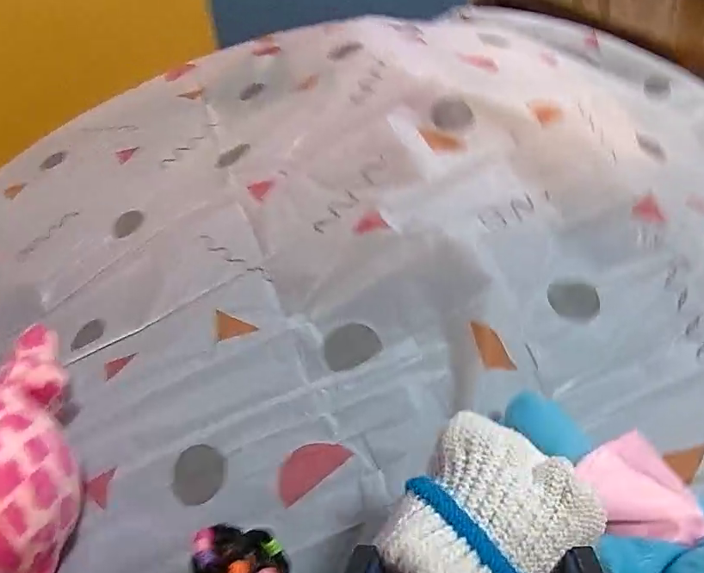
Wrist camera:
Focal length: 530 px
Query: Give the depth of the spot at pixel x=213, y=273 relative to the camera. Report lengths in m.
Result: The range from the camera to the spot at pixel x=213, y=273 is 0.35 meters.
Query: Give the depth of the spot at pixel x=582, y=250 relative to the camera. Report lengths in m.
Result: The range from the camera to the spot at pixel x=582, y=250 is 0.31 meters.
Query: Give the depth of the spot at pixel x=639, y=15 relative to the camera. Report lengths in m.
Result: The range from the camera to the spot at pixel x=639, y=15 is 0.72 meters.
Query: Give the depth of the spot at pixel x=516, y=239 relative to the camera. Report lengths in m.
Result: The range from the camera to the spot at pixel x=516, y=239 is 0.31 meters.
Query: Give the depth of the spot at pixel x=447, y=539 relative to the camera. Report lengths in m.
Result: The range from the camera to the spot at pixel x=447, y=539 is 0.11 meters.
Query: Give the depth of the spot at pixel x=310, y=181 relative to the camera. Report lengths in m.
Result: The range from the camera to the spot at pixel x=310, y=181 is 0.38 meters.
